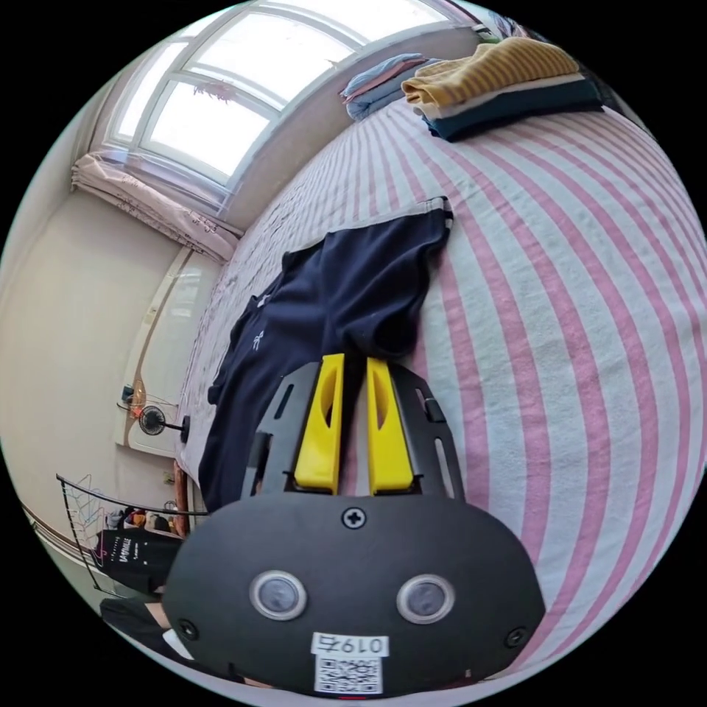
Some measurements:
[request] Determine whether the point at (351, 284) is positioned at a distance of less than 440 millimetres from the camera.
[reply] yes
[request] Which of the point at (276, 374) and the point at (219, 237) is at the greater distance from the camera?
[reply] the point at (219, 237)
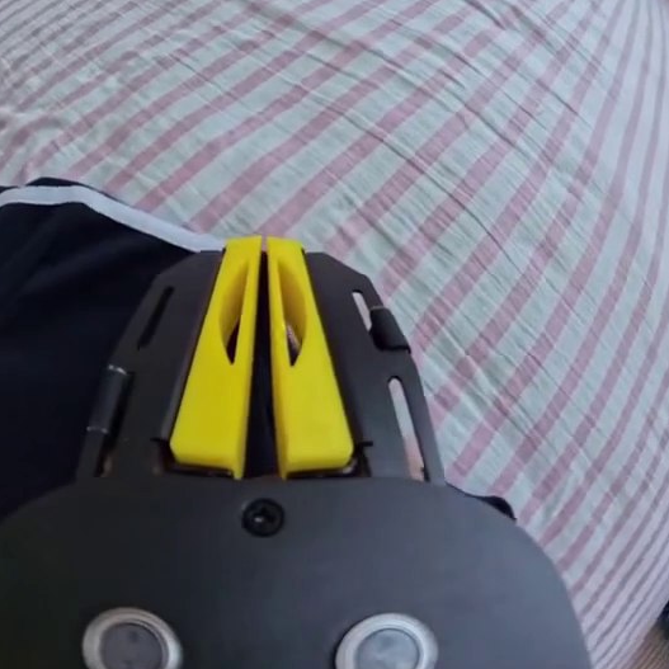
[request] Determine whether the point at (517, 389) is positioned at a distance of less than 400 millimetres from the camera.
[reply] yes
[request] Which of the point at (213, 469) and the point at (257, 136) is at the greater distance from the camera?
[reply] the point at (257, 136)
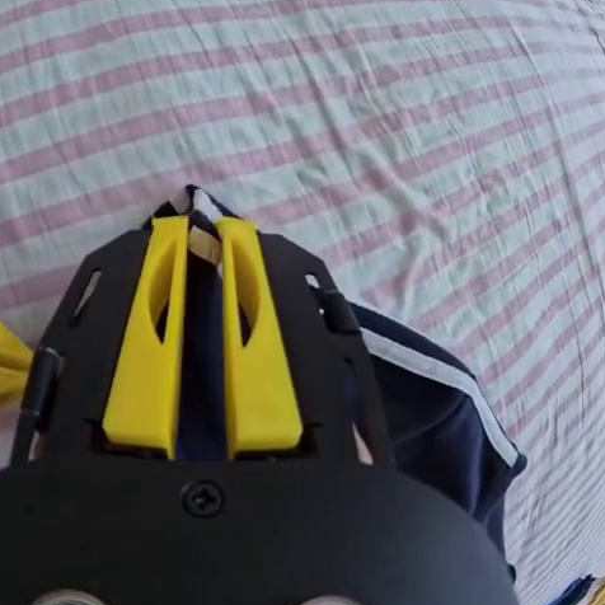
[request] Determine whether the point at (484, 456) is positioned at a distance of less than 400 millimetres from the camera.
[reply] yes
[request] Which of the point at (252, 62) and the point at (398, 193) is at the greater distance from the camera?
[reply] the point at (398, 193)
